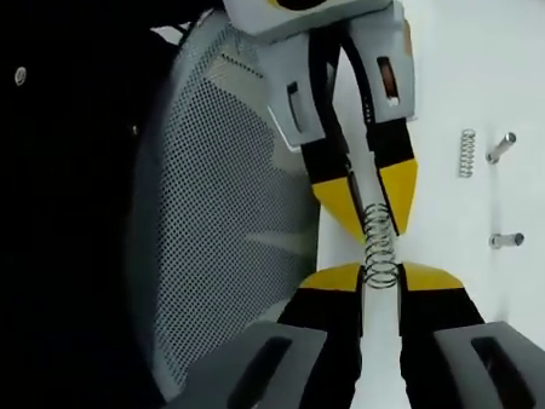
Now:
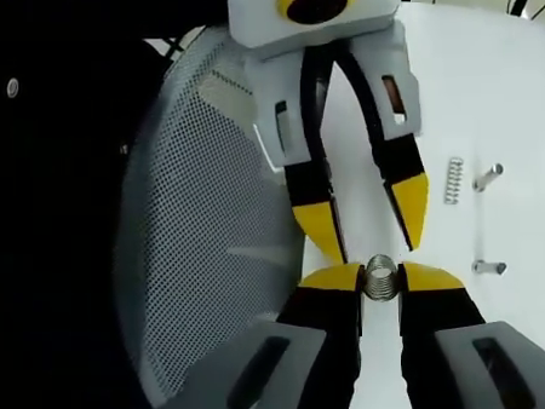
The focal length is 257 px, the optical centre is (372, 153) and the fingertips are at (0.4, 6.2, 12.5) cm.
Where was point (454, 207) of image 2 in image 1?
[468, 179]
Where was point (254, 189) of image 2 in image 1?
[271, 169]
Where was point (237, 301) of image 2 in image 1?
[255, 287]
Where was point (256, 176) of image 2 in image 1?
[272, 156]
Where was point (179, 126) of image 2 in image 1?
[190, 109]
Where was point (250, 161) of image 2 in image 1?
[265, 142]
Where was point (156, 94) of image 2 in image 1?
[166, 80]
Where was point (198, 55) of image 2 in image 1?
[205, 40]
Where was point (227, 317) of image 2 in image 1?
[244, 304]
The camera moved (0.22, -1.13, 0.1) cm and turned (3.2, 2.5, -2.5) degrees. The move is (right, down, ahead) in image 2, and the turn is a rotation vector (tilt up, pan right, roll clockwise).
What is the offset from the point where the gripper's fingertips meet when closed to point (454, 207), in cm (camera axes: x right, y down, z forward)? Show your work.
Same point in image 1: (468, 179)
Lens distortion: too large to triangulate
Depth ≈ 26.8 cm
Right of the camera ≈ 9.0 cm
Down from the camera ≈ 5.9 cm
Offset = (right, down, depth) - fingertips = (9.0, 5.9, 26.8) - (0.4, 6.2, 12.5) = (8.6, -0.3, 14.3) cm
Would the fingertips close on that exact spot? no
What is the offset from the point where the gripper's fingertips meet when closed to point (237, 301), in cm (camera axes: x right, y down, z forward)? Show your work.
Same point in image 1: (255, 287)
Lens distortion: too large to triangulate
Depth ≈ 20.5 cm
Right of the camera ≈ -13.8 cm
Down from the camera ≈ 15.2 cm
Offset = (right, down, depth) - fingertips = (-13.8, 15.2, 20.5) - (0.4, 6.2, 12.5) = (-14.2, 9.0, 8.0) cm
Would the fingertips close on that exact spot? no
